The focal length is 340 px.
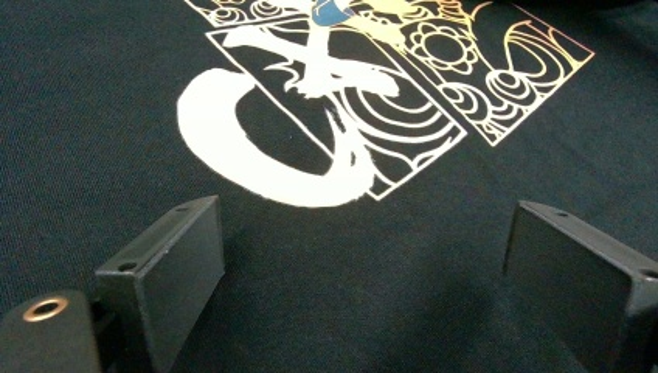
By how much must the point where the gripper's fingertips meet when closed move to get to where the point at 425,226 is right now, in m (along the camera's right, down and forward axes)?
(0.023, 0.006, 0.001)

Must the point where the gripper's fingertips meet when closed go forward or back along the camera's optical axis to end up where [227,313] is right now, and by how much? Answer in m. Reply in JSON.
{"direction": "back", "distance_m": 0.022}

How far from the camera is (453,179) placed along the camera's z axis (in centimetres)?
12.7

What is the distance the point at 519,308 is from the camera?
0.326ft

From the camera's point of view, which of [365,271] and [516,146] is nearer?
[365,271]

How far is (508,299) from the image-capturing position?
0.336ft

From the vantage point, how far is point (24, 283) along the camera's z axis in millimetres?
89

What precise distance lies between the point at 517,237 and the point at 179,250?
78mm

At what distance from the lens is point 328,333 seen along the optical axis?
9.3cm

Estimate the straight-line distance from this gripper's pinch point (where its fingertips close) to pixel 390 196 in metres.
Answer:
0.01

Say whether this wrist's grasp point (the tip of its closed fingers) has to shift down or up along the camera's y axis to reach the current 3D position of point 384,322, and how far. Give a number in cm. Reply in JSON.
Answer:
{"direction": "down", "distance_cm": 3.1}

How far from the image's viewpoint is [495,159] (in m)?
0.14

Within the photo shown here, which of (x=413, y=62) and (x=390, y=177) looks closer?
(x=390, y=177)

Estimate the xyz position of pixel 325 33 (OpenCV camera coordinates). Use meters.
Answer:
(-0.002, -0.074, 0.162)

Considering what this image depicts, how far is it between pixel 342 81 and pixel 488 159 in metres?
0.07

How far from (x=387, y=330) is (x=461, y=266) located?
0.109 ft

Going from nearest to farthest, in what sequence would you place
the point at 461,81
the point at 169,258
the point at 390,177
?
1. the point at 169,258
2. the point at 390,177
3. the point at 461,81

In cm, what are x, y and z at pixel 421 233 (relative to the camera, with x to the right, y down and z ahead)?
(3.1, 1.6, 11.3)

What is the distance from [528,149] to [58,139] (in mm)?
177

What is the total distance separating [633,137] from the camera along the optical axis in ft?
0.51

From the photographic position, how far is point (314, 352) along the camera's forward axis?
0.09 m

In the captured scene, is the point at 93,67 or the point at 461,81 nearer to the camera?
the point at 93,67

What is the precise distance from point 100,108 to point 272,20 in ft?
0.28

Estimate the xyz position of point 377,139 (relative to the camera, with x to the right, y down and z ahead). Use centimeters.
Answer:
(1.9, -1.9, 13.2)

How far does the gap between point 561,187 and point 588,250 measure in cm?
8.3

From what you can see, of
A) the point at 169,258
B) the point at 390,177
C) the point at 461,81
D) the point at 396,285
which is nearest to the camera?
the point at 169,258

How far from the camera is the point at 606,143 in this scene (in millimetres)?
150
